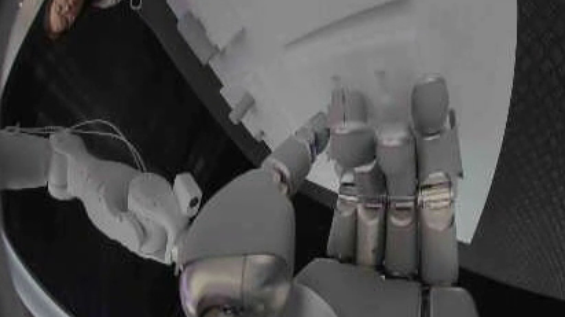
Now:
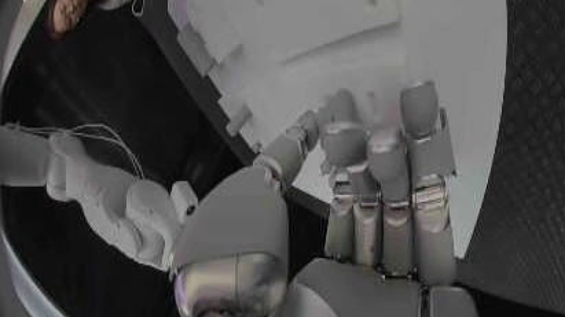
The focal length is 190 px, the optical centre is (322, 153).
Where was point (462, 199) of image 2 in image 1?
[471, 182]
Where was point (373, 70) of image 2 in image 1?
[383, 48]
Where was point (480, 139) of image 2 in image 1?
[491, 119]
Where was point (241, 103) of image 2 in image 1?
[243, 91]
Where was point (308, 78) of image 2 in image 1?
[314, 60]
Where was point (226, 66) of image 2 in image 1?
[228, 52]
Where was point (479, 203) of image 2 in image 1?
[488, 186]
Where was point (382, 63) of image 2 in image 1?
[393, 41]
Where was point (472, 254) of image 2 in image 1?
[478, 238]
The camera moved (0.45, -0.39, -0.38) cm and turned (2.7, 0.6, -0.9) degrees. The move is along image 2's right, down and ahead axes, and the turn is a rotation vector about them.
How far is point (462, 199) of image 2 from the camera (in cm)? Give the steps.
Match in image 1: (471, 182)
Lens distortion: too large to triangulate
Estimated depth ≈ 13.5 cm
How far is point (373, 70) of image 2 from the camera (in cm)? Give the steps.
Match in image 1: (383, 48)
Lens distortion: too large to triangulate
Estimated depth ≈ 10.4 cm
